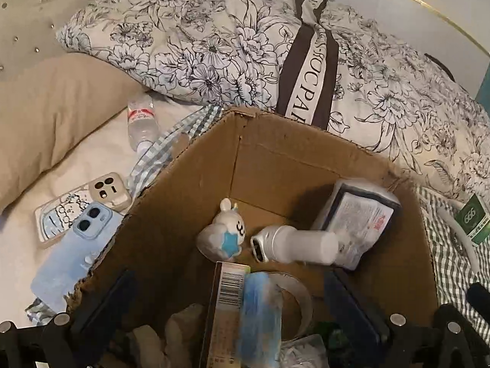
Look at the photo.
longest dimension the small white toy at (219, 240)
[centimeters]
6.2 centimeters
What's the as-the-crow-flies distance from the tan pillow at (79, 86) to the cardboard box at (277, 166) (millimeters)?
443 millimeters
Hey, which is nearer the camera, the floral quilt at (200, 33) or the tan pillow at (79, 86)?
The tan pillow
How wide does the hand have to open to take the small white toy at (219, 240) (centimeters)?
4.1 centimeters
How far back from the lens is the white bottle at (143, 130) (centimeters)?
40.2 centimeters
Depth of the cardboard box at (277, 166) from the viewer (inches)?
11.2 inches
